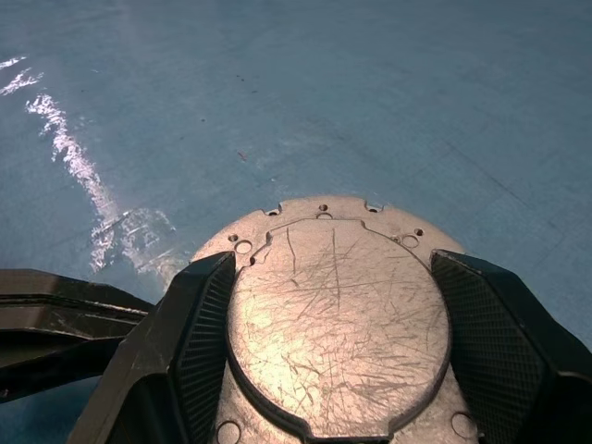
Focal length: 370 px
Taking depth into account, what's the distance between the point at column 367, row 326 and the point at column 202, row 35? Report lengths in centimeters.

31.1 cm.

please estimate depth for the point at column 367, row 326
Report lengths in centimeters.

8.8 cm.

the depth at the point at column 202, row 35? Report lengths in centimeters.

31.7 cm.

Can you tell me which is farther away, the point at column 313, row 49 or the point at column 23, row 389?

The point at column 313, row 49.

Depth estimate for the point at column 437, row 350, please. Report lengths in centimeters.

8.3 cm.

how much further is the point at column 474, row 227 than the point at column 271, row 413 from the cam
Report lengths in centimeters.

9.1 cm.

